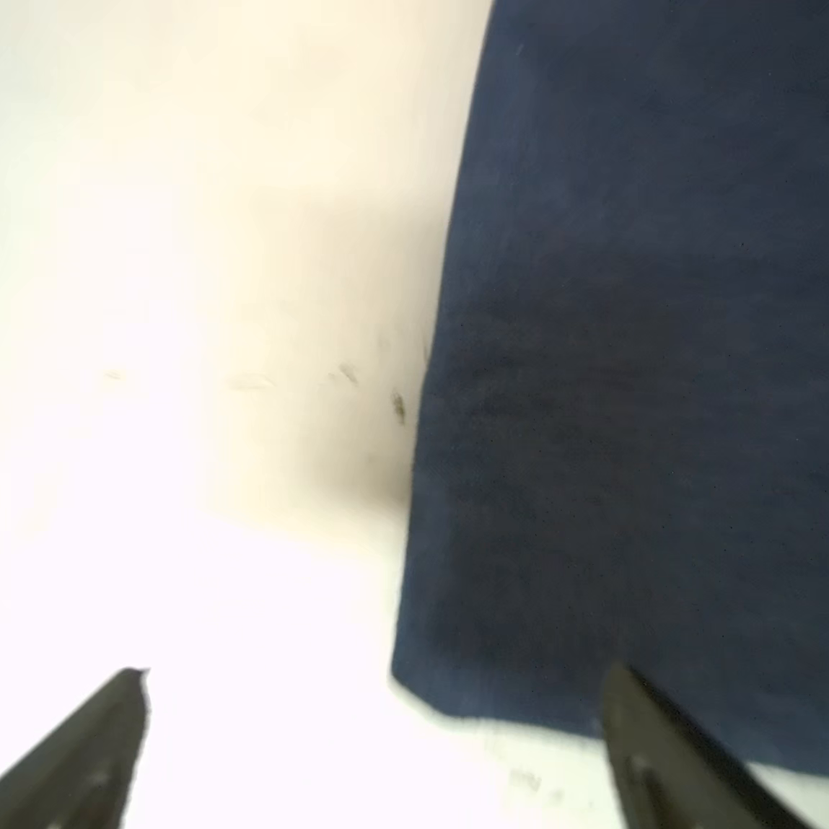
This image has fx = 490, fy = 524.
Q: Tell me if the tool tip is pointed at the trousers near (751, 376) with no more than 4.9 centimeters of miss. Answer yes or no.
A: no
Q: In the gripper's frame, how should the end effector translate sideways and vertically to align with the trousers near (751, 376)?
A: Right 10.4 centimeters / up 3.9 centimeters.
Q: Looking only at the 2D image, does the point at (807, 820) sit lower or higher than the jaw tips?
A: Lower.
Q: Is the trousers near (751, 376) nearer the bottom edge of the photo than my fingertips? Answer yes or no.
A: No.
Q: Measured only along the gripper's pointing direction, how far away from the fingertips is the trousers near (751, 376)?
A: About 5.9 centimeters.
